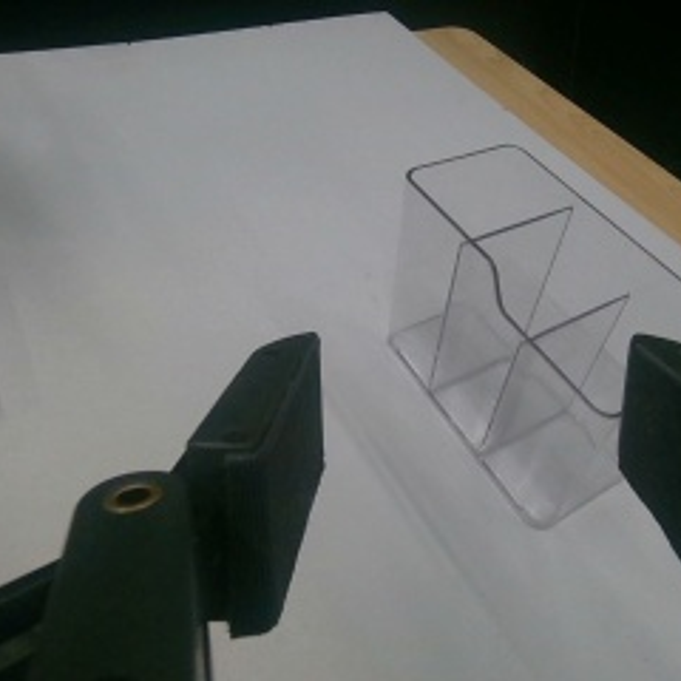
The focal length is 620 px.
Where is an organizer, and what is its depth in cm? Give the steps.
Location: (529, 288)
Edge pixels: (443, 411), (604, 217)
Apparent size = √((604 − 443)² + (411 − 217)²) = 252 px
Real size ≈ 11.3 cm
Distance = focal length × real size ÷ apparent size = 620 × 11.3 ÷ 252 = 27.8 cm
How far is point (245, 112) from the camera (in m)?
0.462
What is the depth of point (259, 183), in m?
0.406
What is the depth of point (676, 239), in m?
0.454
